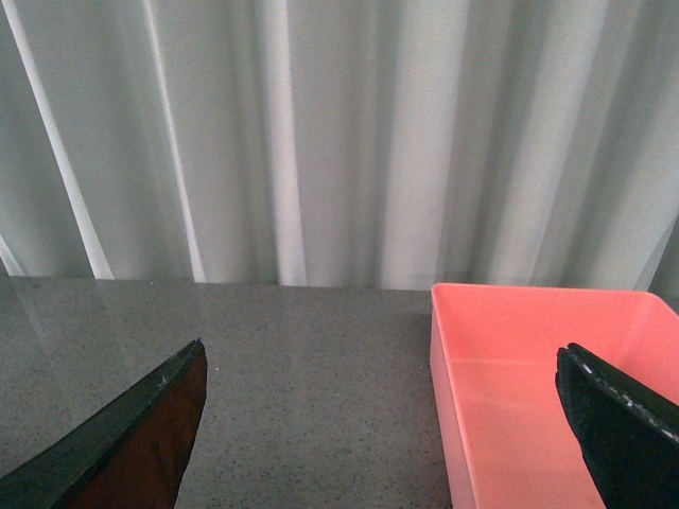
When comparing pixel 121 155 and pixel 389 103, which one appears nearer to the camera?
pixel 389 103

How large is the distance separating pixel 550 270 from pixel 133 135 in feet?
2.060

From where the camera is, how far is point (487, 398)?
1.524 feet

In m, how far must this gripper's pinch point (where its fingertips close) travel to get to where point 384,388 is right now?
0.393

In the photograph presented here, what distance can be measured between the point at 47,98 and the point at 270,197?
0.994ft

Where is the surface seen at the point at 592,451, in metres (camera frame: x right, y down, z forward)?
(0.052, 0.040, 0.087)

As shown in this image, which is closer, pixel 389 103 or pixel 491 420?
pixel 491 420

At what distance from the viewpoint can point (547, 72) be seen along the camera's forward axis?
1.572 ft

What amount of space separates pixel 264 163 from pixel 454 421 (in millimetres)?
412

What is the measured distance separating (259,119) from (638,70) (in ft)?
1.508

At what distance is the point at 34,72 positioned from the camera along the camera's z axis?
51.2cm

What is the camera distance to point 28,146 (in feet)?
1.963

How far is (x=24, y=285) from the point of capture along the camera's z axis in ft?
2.158

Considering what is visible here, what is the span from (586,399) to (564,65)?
19.55 inches

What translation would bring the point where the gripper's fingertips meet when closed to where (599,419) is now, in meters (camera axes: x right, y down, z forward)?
(0.044, 0.010, -0.016)

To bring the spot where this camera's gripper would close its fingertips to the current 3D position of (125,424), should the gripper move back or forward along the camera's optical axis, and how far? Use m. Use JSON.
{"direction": "back", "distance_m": 0.030}

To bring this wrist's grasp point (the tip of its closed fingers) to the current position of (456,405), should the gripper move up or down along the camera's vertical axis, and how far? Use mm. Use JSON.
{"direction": "down", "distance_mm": 89}

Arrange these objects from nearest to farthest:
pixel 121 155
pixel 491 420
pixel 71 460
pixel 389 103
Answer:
pixel 71 460
pixel 491 420
pixel 389 103
pixel 121 155

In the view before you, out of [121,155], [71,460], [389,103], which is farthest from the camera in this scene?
[121,155]

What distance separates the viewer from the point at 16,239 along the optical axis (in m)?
0.662

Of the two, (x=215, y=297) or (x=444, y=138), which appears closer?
(x=444, y=138)

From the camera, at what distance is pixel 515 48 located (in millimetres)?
488

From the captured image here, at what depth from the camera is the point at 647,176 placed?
0.521 metres

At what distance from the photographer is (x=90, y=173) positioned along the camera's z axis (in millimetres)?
588

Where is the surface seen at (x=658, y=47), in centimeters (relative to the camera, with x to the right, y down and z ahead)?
(35.9, -24.0, 47.2)

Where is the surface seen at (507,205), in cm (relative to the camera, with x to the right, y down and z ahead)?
(22.8, -7.4, 57.3)

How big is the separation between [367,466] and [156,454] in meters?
0.354
